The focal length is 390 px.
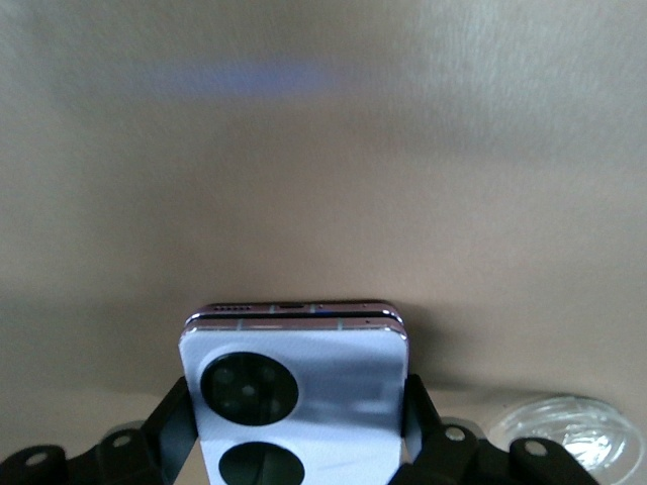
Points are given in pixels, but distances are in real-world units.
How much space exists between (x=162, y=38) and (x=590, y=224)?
13.1 centimetres

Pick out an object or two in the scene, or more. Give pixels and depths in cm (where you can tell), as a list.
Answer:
- clear plastic lid [557, 423]
- small lilac-purple folded phone [295, 404]: 13.3 cm

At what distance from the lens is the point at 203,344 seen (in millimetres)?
126

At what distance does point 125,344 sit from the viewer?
0.460 ft

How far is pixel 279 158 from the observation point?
11.0cm

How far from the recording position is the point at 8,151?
11.0 centimetres

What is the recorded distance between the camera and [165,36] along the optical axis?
9.7cm

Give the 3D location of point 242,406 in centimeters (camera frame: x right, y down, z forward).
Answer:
(-2.9, 5.5, 13.2)

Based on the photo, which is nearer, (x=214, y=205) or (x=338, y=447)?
(x=214, y=205)

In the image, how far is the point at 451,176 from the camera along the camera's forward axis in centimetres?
11.1

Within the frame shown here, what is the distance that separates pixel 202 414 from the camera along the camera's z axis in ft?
0.448

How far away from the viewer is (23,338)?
5.51 inches

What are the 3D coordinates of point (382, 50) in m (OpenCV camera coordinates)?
(0.014, -0.049, 0.097)

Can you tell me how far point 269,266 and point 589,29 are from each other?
10.6cm

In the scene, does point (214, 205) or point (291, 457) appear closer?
point (214, 205)

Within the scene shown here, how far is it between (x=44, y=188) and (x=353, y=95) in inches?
3.70

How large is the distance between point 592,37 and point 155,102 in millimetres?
112
